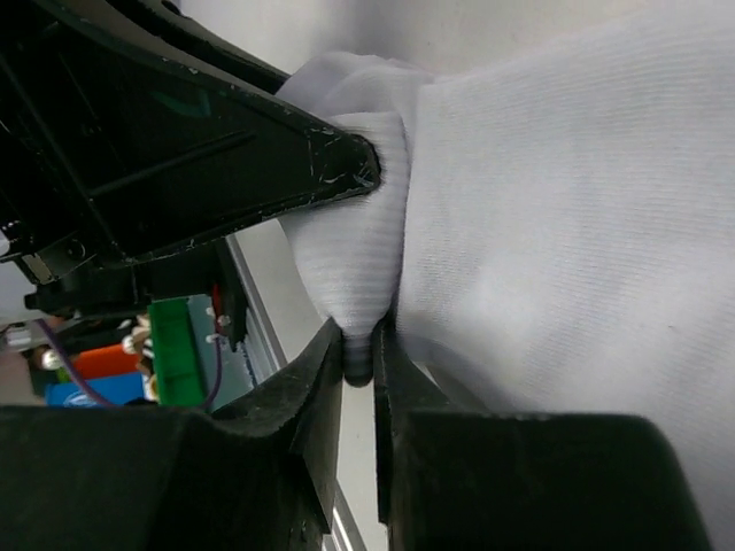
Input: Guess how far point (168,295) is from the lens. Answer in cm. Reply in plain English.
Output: It's about 41.9 centimetres away.
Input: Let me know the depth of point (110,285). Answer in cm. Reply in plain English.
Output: The depth is 37.7 centimetres.
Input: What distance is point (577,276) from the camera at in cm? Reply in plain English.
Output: Around 9.1 centimetres.
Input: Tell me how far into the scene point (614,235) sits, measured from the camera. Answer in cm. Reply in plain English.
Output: Estimated at 8.3 centimetres.
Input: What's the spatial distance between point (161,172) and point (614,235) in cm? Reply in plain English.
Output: It comes to 11.6 centimetres.
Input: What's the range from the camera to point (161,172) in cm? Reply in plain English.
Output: Close to 12.7 centimetres.
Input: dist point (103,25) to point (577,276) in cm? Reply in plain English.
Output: My estimate is 12.4 centimetres.
